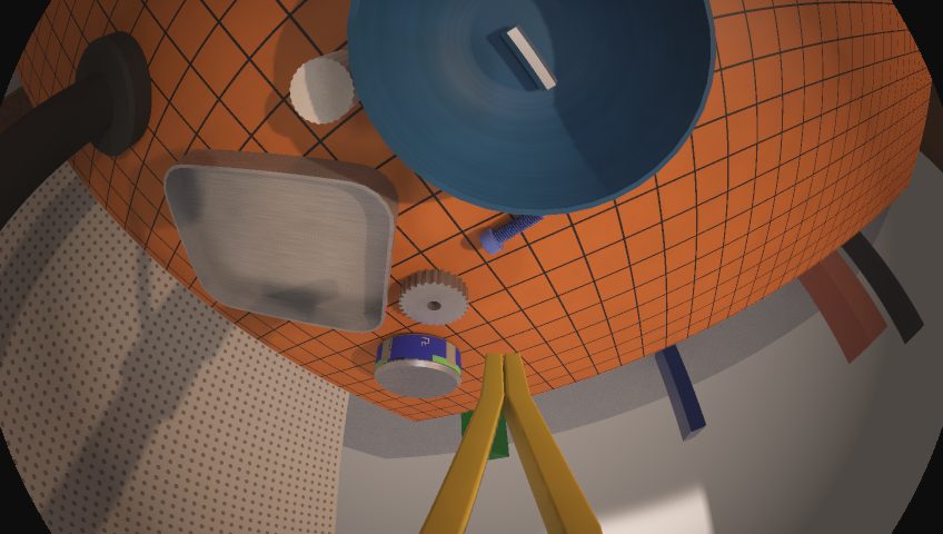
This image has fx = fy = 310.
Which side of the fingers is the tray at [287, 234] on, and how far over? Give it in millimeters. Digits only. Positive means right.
-140

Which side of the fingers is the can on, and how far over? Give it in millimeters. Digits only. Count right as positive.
-58

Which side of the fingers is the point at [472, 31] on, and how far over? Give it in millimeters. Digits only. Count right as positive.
-13

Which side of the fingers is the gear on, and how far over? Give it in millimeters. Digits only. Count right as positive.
-40

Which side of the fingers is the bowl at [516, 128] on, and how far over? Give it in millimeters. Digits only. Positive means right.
9

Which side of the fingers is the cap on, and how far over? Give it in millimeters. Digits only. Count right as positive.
-72

